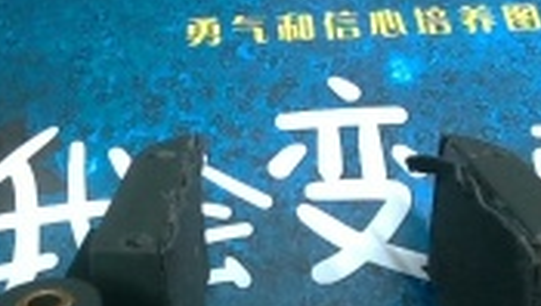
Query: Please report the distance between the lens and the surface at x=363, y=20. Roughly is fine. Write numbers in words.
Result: Fourteen centimetres
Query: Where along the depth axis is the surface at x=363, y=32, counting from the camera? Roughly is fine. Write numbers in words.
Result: Fourteen centimetres
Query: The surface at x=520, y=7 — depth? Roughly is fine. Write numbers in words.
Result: Fourteen centimetres
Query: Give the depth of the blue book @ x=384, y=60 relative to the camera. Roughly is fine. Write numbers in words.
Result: Thirteen centimetres
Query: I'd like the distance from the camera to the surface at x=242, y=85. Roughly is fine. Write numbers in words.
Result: Thirteen centimetres
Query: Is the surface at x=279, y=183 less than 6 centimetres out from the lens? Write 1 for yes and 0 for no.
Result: 0
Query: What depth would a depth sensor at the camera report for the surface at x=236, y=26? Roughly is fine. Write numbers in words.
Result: Fourteen centimetres
